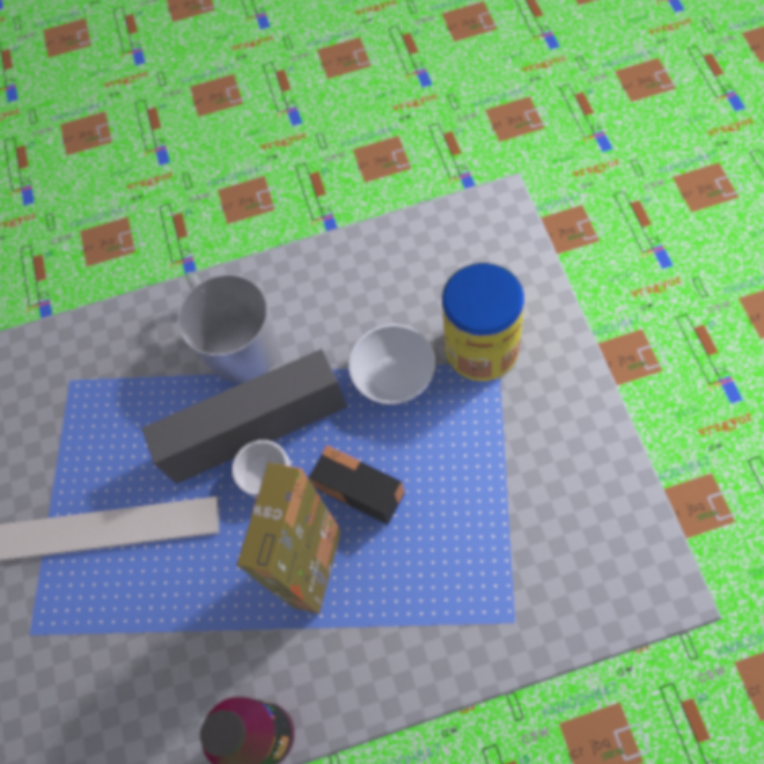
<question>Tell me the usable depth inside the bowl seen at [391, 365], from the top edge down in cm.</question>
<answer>2.9</answer>
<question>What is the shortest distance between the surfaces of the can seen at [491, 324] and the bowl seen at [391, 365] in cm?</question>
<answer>1.3</answer>
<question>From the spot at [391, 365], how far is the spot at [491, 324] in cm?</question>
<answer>14.2</answer>
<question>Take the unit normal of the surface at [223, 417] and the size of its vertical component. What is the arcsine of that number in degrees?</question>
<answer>90</answer>
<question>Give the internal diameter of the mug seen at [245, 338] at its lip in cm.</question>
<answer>8.3</answer>
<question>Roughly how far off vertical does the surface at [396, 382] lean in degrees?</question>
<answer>90</answer>
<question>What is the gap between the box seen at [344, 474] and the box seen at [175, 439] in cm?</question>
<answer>4.2</answer>
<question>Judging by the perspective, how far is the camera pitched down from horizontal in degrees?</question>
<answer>66</answer>
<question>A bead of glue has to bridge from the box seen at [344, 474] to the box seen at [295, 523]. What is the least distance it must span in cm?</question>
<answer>2.4</answer>
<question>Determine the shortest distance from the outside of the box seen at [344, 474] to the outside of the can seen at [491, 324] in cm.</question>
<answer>12.9</answer>
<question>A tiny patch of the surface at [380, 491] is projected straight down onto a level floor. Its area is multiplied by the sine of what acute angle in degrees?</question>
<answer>90</answer>
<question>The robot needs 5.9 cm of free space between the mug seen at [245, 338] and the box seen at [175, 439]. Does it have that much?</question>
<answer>No</answer>
